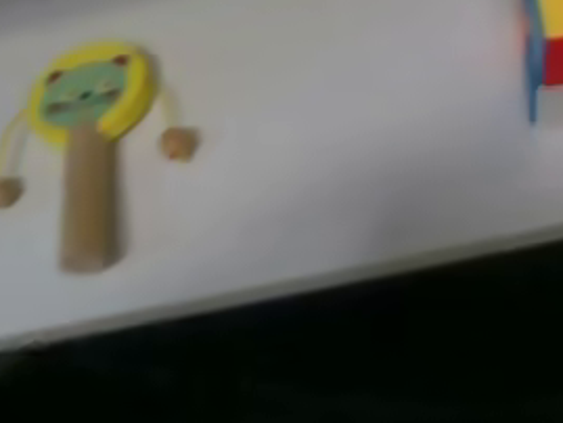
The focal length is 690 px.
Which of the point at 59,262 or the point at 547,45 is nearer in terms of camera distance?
the point at 547,45

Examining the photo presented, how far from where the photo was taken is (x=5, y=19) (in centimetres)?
33.2

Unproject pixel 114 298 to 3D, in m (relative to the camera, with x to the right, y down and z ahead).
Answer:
(-0.057, 0.030, 0.249)

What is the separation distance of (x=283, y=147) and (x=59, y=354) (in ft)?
0.35

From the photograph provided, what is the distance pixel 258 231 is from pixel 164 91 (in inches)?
3.20

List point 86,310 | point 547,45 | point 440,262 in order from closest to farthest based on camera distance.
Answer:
point 547,45 < point 440,262 < point 86,310

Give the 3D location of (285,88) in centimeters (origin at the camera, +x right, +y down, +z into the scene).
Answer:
(0.2, -4.9, 27.3)

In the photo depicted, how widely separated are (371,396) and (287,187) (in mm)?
105

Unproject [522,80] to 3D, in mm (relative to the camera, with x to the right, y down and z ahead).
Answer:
(90, -49, 245)

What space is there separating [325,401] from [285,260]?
0.09 meters

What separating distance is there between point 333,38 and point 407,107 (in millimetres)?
48

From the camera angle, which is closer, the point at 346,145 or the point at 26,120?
the point at 346,145

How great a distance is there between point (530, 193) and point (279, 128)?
3.82 inches

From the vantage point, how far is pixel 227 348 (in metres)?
0.32

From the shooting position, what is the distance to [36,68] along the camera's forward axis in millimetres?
313

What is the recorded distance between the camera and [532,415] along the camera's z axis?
0.27 meters

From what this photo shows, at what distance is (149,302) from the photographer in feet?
0.80

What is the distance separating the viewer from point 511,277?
11.79 inches

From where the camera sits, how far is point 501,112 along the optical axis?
242 millimetres

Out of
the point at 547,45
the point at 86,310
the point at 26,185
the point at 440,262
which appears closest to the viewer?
the point at 547,45

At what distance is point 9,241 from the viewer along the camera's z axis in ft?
0.90

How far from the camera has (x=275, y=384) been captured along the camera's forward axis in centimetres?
31.0

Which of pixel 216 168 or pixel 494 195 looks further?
pixel 216 168
